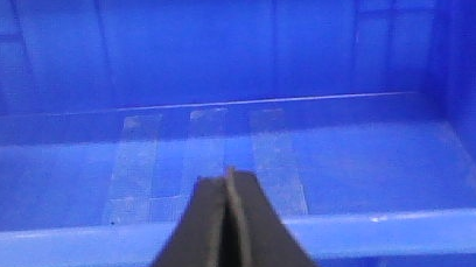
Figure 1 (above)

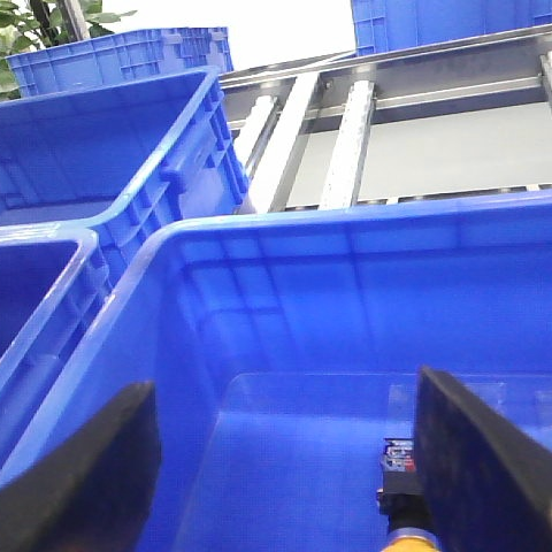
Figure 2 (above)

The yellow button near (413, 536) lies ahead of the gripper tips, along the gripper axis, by 6.4 inches.
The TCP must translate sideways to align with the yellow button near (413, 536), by 3.1 inches right.
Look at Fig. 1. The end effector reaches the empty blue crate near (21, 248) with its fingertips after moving 2.1 inches left, 1.1 inches down and 1.1 inches forward.
